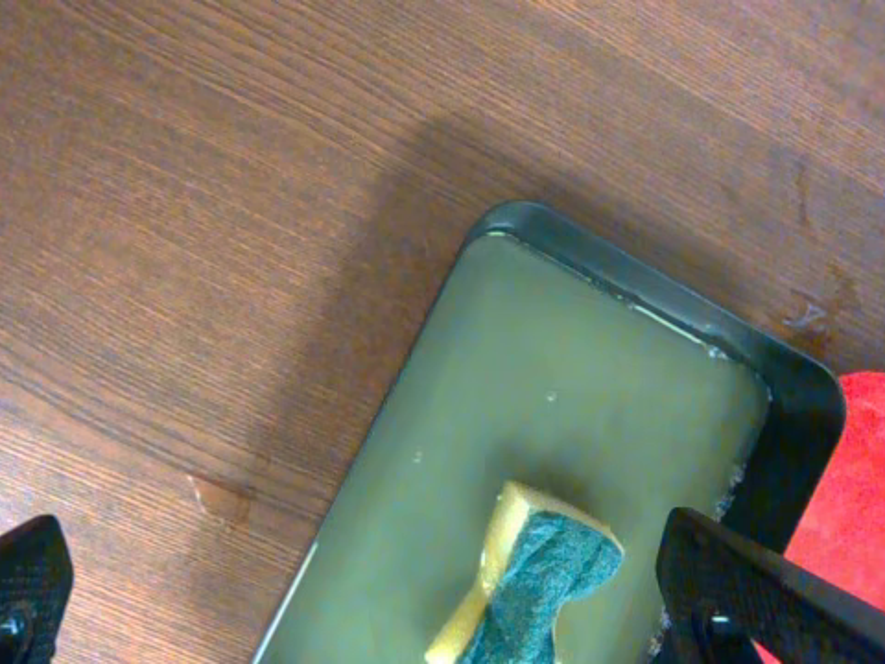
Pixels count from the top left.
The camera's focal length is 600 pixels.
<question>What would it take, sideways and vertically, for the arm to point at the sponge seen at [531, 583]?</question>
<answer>2.8 in to the right and 5.4 in down</answer>
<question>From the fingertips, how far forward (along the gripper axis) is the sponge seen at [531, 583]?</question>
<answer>4.4 in</answer>
